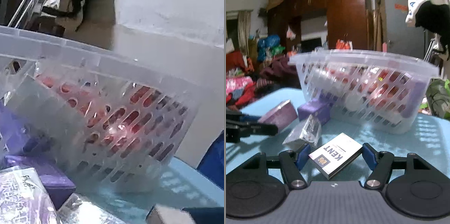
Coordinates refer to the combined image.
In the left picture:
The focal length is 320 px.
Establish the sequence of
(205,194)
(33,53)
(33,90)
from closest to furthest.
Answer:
(33,53)
(33,90)
(205,194)

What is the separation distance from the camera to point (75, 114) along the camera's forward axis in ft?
0.842

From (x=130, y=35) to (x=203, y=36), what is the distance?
13.57 inches

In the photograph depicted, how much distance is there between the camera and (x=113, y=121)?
281 millimetres

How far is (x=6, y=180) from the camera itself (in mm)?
170

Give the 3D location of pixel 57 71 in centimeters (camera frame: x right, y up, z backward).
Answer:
(-3.8, 2.9, -22.9)

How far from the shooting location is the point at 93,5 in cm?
142.8

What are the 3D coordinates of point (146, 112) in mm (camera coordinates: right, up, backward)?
(32, 0, -298)

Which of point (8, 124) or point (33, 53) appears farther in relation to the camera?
point (8, 124)

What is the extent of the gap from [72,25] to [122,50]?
1.065 ft

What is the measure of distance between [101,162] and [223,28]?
0.776 meters

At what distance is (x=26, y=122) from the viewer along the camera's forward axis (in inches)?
9.28

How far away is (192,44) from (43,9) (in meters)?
0.760

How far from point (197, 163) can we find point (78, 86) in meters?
0.773

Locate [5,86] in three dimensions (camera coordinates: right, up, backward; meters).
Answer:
(-0.073, 0.019, -0.214)

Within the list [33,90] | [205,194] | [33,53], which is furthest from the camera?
[205,194]

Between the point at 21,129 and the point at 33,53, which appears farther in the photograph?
the point at 21,129

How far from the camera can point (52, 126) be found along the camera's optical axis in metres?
0.250

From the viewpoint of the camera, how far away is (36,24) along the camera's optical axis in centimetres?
174.9

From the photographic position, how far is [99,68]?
237 millimetres

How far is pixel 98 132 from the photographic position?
0.913 feet

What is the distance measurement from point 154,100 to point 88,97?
2.76 inches
